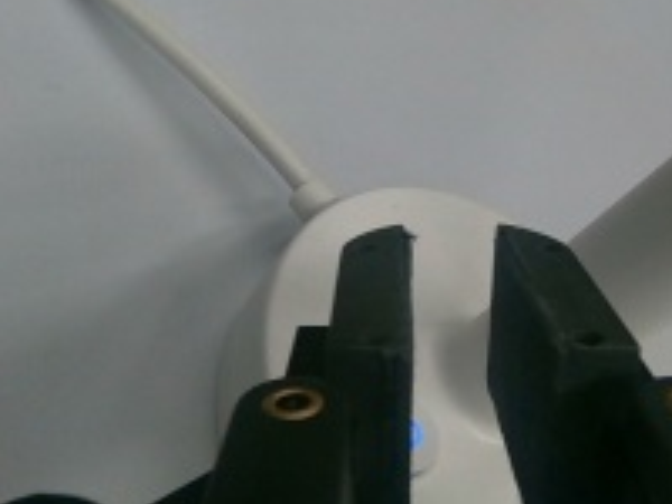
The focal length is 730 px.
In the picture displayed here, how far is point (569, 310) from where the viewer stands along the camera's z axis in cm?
8.1

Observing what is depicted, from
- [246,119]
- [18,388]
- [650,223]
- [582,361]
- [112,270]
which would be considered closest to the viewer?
[582,361]

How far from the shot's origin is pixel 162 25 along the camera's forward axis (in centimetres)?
19.9

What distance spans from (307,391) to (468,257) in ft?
0.351

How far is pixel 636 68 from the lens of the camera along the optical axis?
34.7 cm

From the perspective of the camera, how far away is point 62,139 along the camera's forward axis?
17.8 cm

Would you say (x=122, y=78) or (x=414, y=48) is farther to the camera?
(x=414, y=48)

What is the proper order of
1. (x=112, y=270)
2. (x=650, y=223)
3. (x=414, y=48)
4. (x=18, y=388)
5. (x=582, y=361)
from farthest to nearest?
(x=414, y=48), (x=112, y=270), (x=18, y=388), (x=650, y=223), (x=582, y=361)

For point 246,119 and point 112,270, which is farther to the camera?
point 246,119

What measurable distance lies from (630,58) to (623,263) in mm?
275

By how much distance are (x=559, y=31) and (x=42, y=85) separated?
0.236 metres

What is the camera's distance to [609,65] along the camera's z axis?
1.098 ft

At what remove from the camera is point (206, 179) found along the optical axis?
0.626 feet

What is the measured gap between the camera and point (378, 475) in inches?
3.06

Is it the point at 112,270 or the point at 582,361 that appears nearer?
the point at 582,361

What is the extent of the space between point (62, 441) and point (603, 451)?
105 mm

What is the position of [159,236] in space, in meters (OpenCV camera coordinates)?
(-0.041, -0.004, 0.176)

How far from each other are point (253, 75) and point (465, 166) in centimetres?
7.6

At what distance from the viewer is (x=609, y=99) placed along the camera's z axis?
31.7 centimetres

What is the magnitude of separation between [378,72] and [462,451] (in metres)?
0.149

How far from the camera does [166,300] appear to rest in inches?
6.60

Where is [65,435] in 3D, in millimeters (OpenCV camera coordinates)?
(-51, 35, 143)

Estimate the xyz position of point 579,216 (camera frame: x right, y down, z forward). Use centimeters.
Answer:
(8.8, -1.3, 25.8)
